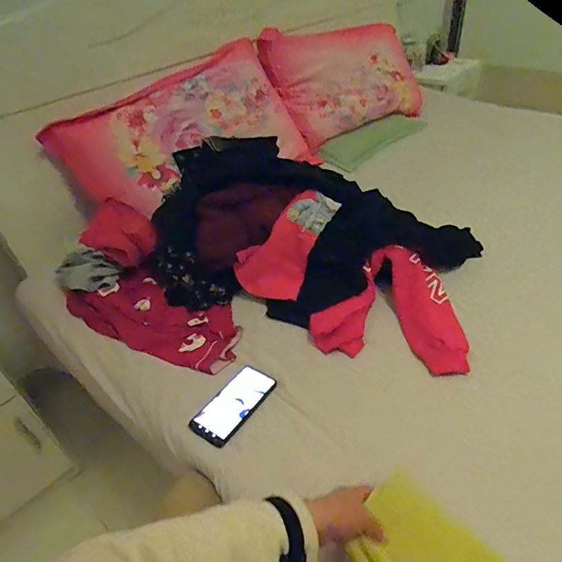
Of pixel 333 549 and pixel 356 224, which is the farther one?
pixel 356 224

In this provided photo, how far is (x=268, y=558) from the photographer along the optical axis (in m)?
0.384

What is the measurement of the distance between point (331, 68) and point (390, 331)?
1.090 m

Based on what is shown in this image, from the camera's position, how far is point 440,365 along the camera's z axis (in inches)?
30.63

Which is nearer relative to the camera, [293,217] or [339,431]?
[339,431]

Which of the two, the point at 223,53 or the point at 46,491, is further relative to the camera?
the point at 223,53

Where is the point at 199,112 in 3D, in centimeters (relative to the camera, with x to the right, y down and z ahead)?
(-22.0, -45.3, 112.9)

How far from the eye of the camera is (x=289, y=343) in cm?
87.7

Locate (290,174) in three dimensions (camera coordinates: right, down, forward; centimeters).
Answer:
(2.4, -27.3, 107.2)

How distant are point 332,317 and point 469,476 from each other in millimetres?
370

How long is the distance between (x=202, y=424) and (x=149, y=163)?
656mm

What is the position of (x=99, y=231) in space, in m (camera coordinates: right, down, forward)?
(-0.402, -0.109, 0.926)

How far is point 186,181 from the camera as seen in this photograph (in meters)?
1.055

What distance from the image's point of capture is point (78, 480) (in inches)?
44.81

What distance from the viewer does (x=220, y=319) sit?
91.9cm

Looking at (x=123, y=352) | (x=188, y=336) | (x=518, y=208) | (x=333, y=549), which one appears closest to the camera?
(x=333, y=549)

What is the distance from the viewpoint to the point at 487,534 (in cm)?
69.1

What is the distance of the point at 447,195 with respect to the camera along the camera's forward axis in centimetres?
133.9

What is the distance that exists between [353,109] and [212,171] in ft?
2.274

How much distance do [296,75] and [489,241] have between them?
830mm

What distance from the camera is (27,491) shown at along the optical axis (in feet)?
3.438

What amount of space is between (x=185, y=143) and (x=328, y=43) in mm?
752

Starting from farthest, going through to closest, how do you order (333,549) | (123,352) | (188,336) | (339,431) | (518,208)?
(518,208) → (123,352) → (188,336) → (339,431) → (333,549)
